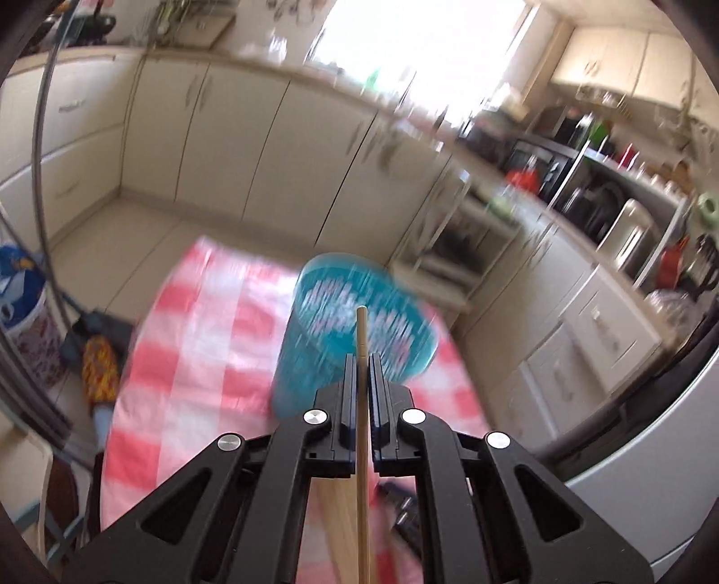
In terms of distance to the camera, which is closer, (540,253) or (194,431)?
(194,431)

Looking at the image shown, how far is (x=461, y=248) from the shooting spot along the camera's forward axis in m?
1.210

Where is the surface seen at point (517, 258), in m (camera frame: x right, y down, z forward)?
(0.693, -0.143, 1.050)

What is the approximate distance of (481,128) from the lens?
1.206 metres

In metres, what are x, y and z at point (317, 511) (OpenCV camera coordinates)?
(-0.039, 0.215, 0.208)

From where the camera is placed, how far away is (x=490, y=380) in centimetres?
102.2

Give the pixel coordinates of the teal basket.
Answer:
(330,340)

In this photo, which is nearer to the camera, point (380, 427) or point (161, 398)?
point (380, 427)

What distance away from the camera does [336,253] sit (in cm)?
135.5

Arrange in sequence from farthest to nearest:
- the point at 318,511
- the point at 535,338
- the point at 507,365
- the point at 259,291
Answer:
the point at 507,365
the point at 535,338
the point at 259,291
the point at 318,511

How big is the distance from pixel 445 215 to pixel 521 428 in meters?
0.859

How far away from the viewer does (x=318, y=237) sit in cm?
129.1

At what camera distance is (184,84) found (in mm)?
734

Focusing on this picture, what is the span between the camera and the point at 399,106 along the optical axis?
1.280m

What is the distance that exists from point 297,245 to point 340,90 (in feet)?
2.440

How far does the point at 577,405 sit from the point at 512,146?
1.509 meters

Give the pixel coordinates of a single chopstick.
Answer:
(362, 404)

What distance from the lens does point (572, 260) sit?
0.777 metres

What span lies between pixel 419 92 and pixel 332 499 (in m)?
1.839
